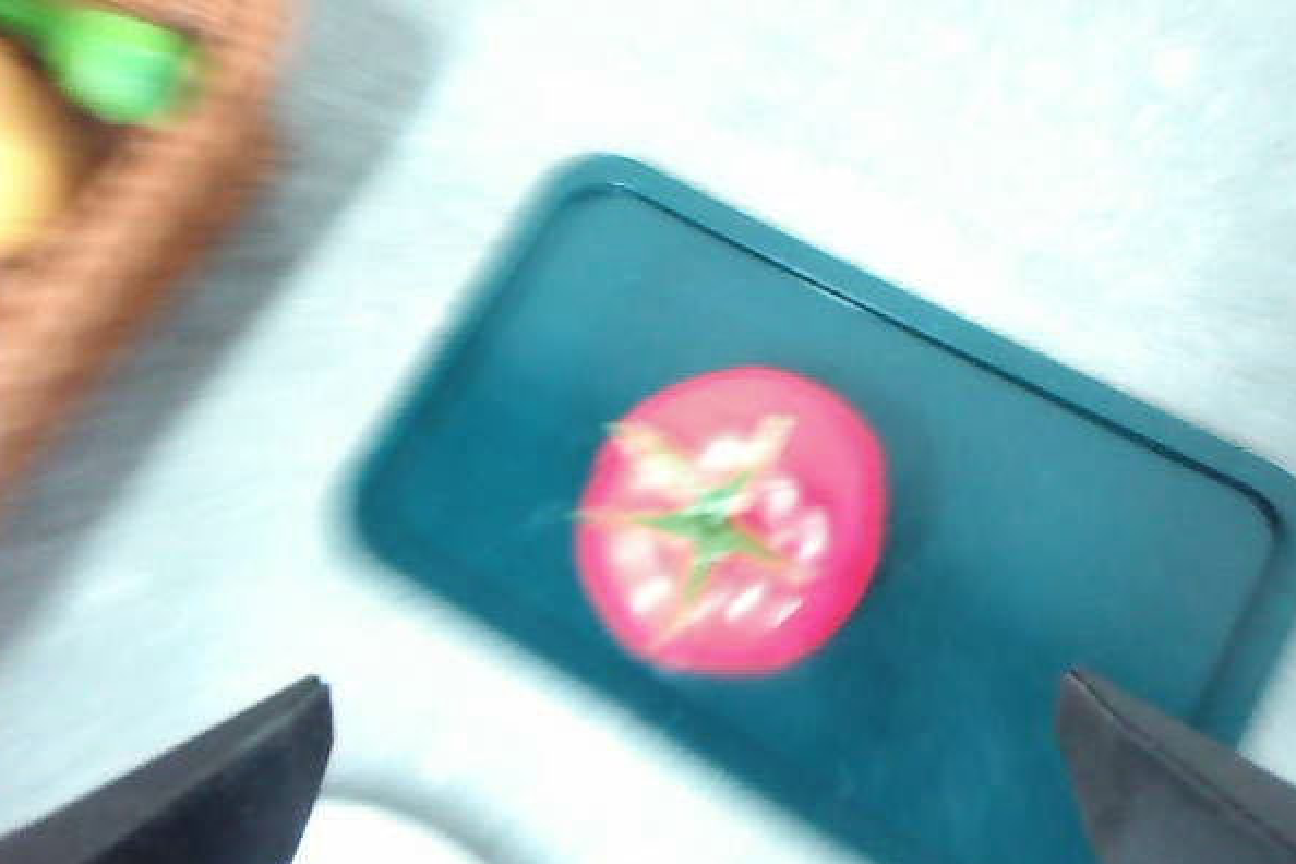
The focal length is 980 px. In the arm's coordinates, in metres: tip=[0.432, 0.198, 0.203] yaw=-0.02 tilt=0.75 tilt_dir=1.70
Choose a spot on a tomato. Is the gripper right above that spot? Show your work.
Tomato: at (729, 522)
Where the gripper would land: (770, 783)
Error right in the picture ≈ -0.005 m
Error up in the picture ≈ 0.055 m
Picture right, in the arm's axes = (cos(yaw), sin(yaw)) = (cos(-0.02), sin(-0.02)) = (1.000, -0.020)
Picture up, in the arm's axes = (-sin(yaw), cos(yaw)) = (0.020, 1.000)
Move = error right × picture right + error up × picture up = -0.005 × (1.000, -0.020) + 0.055 × (0.020, 1.000) = (-0.004, 0.055) m
Target = tip + move = (0.432, 0.198) + (-0.004, 0.055) = (0.428, 0.253) m
Distance to move = √((-0.004)² + 0.055²) = 0.055 m
Lined up (within 0.02 m)? 0.055 ≥ 0.02, so no
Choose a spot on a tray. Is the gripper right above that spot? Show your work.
Tray: at (1072, 605)
Where the gripper would land: (770, 783)
Error right in the picture ≈ 0.088 m
Error up in the picture ≈ 0.050 m
Picture right, in the arm's axes = (cos(yaw), sin(yaw)) = (cos(-0.02), sin(-0.02)) = (1.000, -0.020)
Picture up, in the arm's axes = (-sin(yaw), cos(yaw)) = (0.020, 1.000)
Move = error right × picture right + error up × picture up = 0.088 × (1.000, -0.020) + 0.050 × (0.020, 1.000) = (0.089, 0.048) m
Target = tip + move = (0.432, 0.198) + (0.089, 0.048) = (0.521, 0.246) m
Distance to move = √(0.089² + 0.048²) = 0.101 m
Lined up (within 0.02 m)? 0.101 ≥ 0.02, so no
